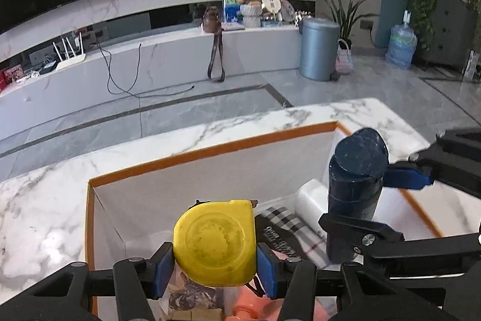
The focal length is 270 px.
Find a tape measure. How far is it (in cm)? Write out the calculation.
Position in the image: (215, 242)
Endpoints: (212, 201), (217, 287)
Span in pixels = √((217 - 212)² + (287 - 201)²) = 86 px
Physical span ≈ 5.0 cm
Distance = focal length · physical span / span in pixels = 270 · 5.0 / 86 = 15.7 cm
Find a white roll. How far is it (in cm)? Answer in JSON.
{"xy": [313, 197], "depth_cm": 28.3}
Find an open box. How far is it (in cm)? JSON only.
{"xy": [209, 157], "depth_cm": 26.7}
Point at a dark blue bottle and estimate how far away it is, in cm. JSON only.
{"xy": [355, 190], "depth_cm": 12.0}
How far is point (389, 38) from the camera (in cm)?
186.7
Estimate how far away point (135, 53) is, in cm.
131.6
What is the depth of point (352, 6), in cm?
142.9
